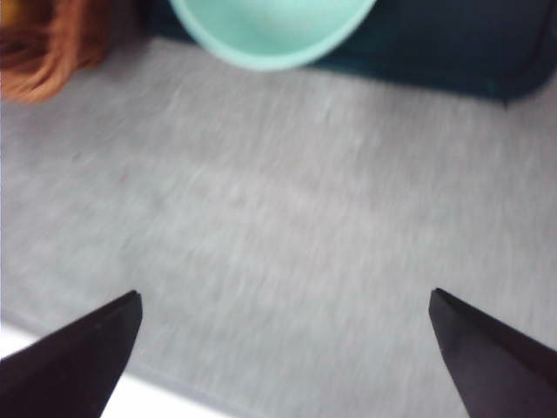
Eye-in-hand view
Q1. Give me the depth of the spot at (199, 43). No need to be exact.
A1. It's 11in away.

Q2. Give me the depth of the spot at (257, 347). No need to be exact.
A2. It's 11in away.

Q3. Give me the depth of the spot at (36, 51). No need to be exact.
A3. It's 10in away.

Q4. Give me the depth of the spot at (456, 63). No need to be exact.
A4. It's 9in away.

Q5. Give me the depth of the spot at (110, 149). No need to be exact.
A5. It's 12in away.

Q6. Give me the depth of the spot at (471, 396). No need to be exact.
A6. It's 4in away.

